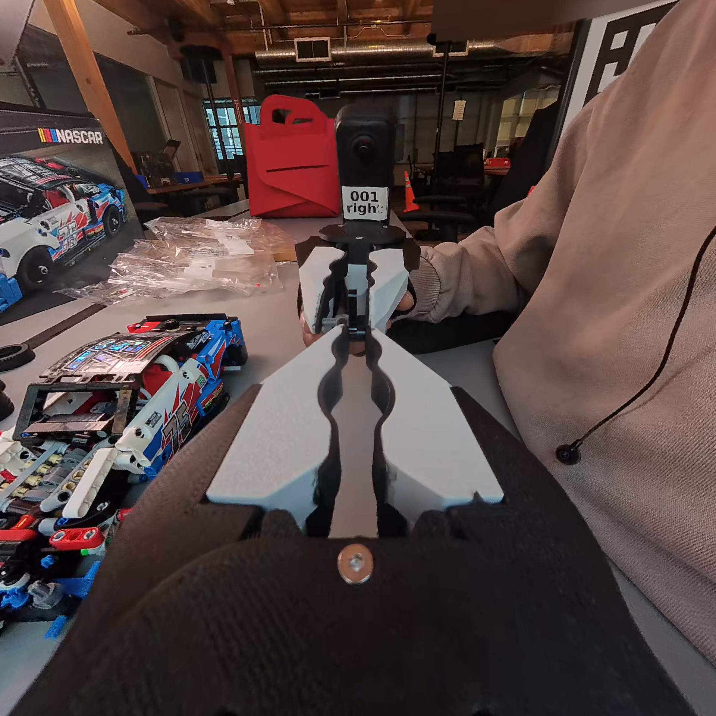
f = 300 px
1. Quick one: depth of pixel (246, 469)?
7.0 cm.
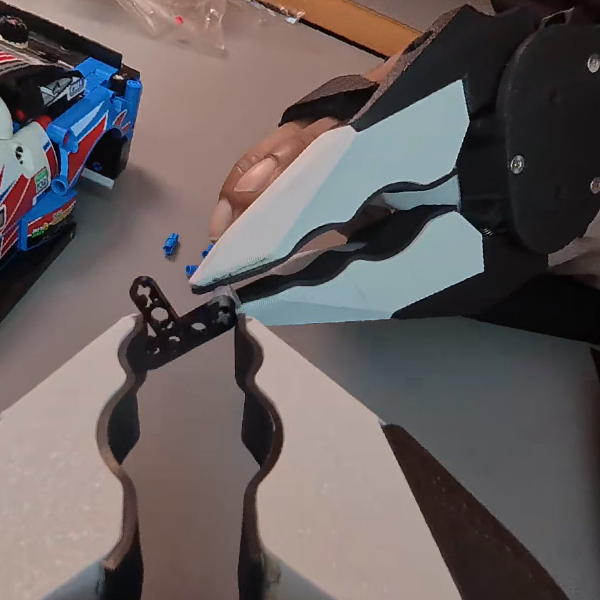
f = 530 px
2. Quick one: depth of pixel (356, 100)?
18.7 cm.
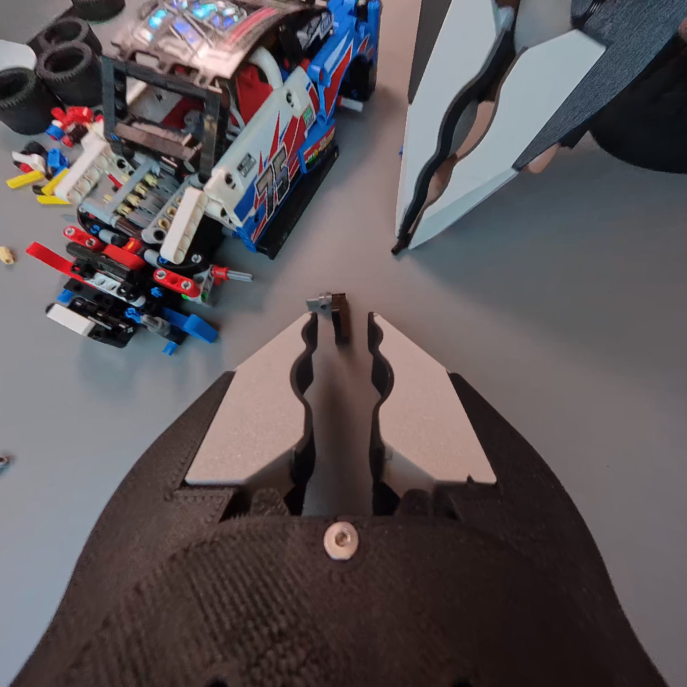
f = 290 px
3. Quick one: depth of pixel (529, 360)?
15.8 cm.
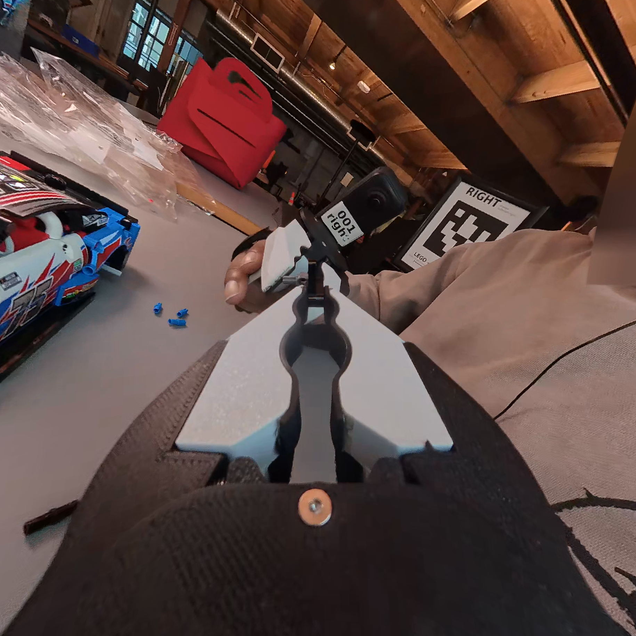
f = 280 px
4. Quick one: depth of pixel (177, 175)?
49.7 cm.
